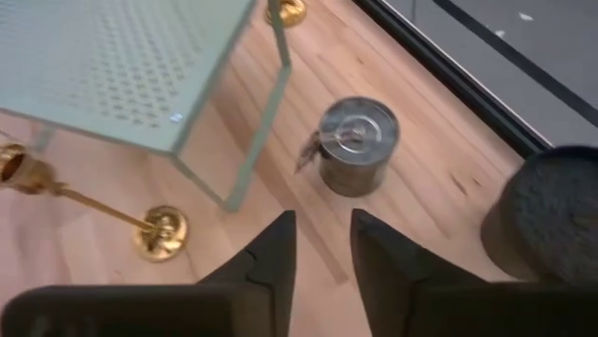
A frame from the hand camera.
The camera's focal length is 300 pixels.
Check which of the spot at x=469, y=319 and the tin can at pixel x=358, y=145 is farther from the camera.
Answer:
The tin can at pixel x=358, y=145.
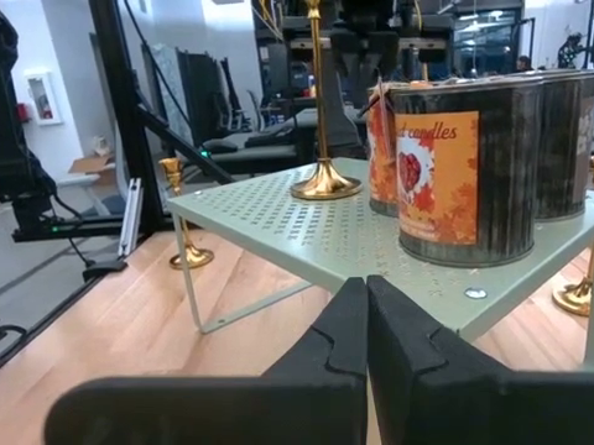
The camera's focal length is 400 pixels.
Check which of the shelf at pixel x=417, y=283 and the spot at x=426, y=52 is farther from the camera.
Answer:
The spot at x=426, y=52.
